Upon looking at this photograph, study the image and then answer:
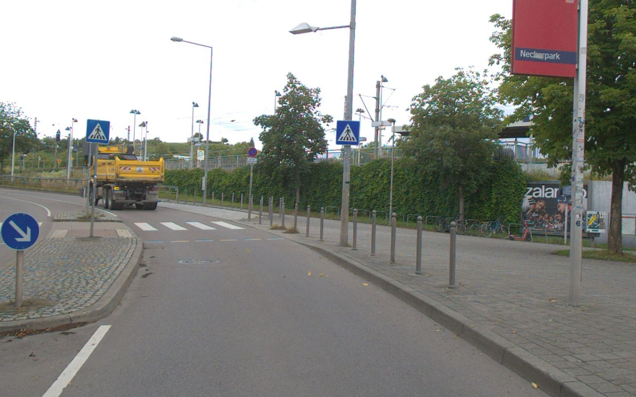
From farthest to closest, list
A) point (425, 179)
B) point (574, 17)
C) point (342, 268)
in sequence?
point (425, 179), point (342, 268), point (574, 17)

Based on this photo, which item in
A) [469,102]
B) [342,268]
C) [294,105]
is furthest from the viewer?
[294,105]

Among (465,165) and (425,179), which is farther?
(425,179)

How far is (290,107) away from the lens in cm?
4361

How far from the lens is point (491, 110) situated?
35.1 metres

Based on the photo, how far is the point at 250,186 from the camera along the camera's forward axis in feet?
164

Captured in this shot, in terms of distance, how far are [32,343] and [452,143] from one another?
3161 centimetres

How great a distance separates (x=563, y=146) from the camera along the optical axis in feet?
59.3

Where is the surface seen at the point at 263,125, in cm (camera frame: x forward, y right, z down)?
(4400, -374, -484)

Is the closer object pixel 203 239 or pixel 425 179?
pixel 203 239

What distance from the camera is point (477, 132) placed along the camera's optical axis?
113 feet

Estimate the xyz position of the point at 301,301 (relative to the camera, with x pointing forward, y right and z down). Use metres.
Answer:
(8.59, -0.22, 1.32)

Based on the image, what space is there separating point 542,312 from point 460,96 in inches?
1185

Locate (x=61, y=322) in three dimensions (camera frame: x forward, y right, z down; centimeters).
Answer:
(694, -279, 129)

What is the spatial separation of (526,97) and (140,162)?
67.2ft

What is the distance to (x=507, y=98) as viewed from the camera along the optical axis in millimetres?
19695

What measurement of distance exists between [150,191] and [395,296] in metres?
26.7

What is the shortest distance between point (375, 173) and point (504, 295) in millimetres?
34497

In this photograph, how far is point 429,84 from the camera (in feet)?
127

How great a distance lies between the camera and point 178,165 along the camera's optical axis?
187 ft

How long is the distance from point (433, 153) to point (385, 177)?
20.4ft

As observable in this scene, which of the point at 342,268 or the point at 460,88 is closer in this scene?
the point at 342,268

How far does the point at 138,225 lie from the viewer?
2392cm
